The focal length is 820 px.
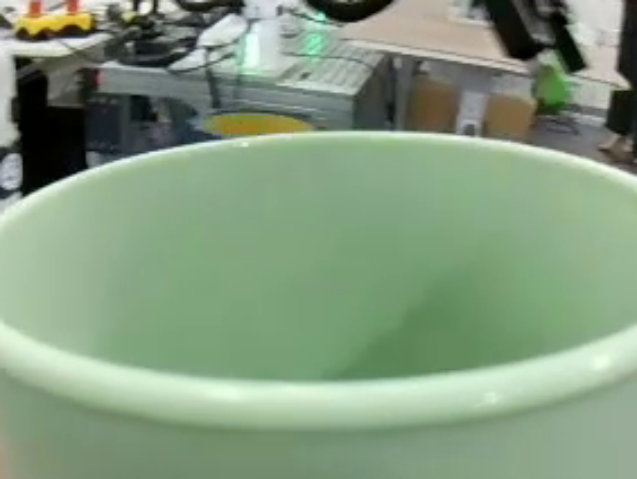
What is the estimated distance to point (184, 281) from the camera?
122 mm

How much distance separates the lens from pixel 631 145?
388.8 centimetres

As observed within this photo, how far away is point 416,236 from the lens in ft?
0.41

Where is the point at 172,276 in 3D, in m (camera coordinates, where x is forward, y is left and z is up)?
(0.121, 0.022, -0.005)

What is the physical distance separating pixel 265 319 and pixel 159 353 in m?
0.02

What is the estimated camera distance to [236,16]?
5.904 feet

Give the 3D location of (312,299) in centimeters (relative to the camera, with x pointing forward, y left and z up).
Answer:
(13.1, 0.1, -1.0)

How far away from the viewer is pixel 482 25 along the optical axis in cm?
200.6

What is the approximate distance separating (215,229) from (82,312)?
0.082 feet

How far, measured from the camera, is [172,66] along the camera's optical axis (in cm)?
178.1

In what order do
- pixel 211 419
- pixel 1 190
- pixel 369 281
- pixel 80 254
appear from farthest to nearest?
pixel 1 190 > pixel 369 281 > pixel 80 254 > pixel 211 419

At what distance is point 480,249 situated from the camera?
0.12 meters

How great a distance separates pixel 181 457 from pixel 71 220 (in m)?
0.06

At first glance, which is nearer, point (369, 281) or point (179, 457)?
point (179, 457)

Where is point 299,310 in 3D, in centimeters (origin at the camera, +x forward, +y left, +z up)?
(13.1, 0.3, -1.1)

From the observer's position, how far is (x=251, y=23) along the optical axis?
1.75 m

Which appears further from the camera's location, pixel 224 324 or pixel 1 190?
pixel 1 190

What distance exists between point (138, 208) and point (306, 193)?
2.6 centimetres

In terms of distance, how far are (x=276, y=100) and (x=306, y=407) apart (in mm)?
1721

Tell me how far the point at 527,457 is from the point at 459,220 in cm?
6.8

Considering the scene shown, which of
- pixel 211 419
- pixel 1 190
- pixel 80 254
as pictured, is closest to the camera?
pixel 211 419

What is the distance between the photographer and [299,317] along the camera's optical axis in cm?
13.1
